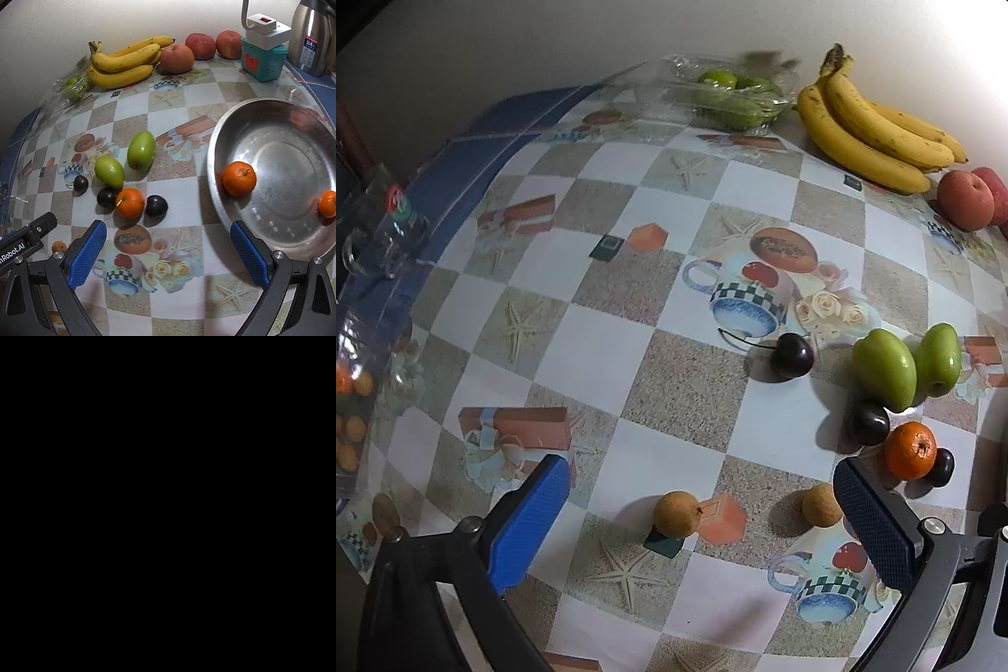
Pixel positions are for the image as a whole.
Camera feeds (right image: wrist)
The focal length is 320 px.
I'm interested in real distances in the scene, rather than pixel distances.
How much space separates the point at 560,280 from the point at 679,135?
0.669ft

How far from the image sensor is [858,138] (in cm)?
23.9

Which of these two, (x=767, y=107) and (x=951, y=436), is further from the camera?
(x=767, y=107)

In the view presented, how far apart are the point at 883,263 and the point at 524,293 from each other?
287mm

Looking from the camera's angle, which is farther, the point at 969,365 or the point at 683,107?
the point at 683,107

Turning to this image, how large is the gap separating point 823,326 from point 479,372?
24.7cm

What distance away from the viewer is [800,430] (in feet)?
0.565

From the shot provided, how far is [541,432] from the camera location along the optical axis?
0.600 feet

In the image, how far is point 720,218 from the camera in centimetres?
23.8

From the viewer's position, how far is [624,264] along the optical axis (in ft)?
0.745

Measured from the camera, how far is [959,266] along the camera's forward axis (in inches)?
8.26

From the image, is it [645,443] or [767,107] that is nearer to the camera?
[645,443]

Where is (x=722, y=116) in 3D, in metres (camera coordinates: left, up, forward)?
(-0.049, 0.242, 0.283)

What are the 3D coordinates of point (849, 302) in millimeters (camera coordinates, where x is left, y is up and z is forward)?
(-128, 27, 203)

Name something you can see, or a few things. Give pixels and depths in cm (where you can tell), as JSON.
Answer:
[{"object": "glass mug", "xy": [379, 233]}, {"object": "small brown longan", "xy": [676, 513], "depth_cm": 13.9}]

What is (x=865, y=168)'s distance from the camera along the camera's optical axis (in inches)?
9.63

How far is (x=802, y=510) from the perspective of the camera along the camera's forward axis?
146 millimetres

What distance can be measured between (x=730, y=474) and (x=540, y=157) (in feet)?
1.165
